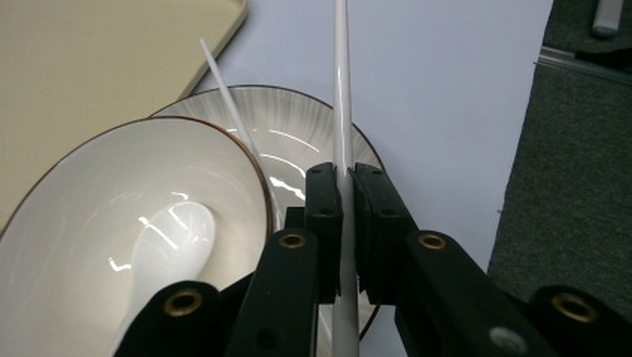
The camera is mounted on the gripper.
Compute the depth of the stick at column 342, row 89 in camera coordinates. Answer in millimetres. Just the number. 143
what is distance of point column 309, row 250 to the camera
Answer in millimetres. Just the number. 72
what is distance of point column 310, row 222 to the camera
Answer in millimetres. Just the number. 83
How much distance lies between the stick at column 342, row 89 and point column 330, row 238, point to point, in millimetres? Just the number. 82
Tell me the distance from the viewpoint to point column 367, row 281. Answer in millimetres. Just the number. 86
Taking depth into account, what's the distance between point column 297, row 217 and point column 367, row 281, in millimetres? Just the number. 26
